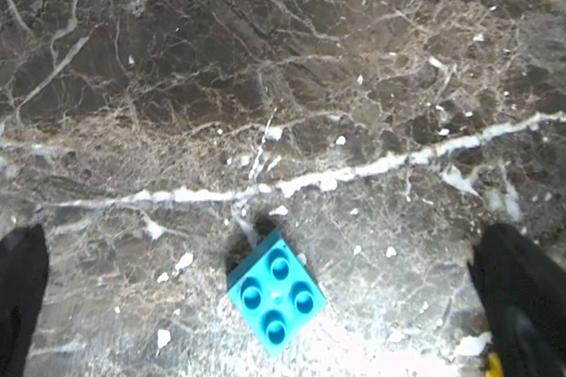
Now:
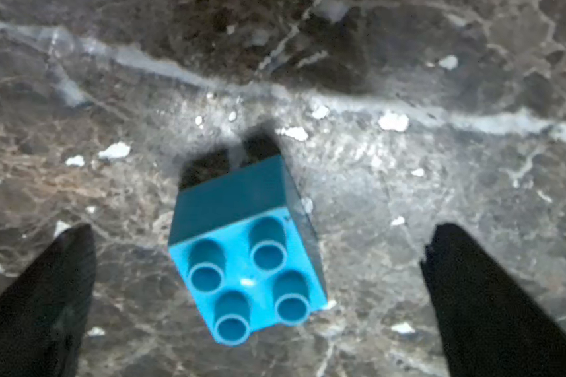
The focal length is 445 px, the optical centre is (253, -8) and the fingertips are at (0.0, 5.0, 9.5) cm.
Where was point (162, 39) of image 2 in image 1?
[196, 179]
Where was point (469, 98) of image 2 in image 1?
[359, 156]
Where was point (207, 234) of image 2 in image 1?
[247, 274]
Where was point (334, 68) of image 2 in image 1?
[286, 164]
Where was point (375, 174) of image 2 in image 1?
[332, 221]
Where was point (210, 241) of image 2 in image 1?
[249, 279]
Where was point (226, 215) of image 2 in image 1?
[254, 260]
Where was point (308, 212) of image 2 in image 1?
[305, 263]
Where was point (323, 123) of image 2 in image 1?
[292, 199]
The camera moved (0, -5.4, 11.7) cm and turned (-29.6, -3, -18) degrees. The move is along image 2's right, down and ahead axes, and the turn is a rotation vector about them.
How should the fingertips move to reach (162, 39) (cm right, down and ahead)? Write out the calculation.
Match in image 1: (196, 179)
Lens distortion: small, but non-square pixels can throw off triangulation
Estimated depth ≈ 11.4 cm
Right of the camera = (x - centre x) · depth / focal length = (162 - 253) · 11.4 / 445 = -2.3 cm
Down from the camera = (y - centre y) · depth / focal length = (39 - (-8)) · 11.4 / 445 = 1.2 cm
From the fingertips = (right, down, depth) - fingertips = (-2.3, 1.2, 11.4) - (0.0, 5.0, 9.5) = (-2.3, -3.8, 1.9) cm
Would the fingertips close on that exact spot? no
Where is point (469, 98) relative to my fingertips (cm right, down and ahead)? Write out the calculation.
Match in image 1: (359, 156)
Lens distortion: small, but non-square pixels can throw off triangulation
Estimated depth ≈ 11.9 cm
Right of the camera ≈ 5.8 cm
Down from the camera ≈ 2.6 cm
From the fingertips = (right, down, depth) - fingertips = (5.8, 2.6, 11.9) - (0.0, 5.0, 9.5) = (5.8, -2.4, 2.4) cm
Would the fingertips close on that exact spot? no
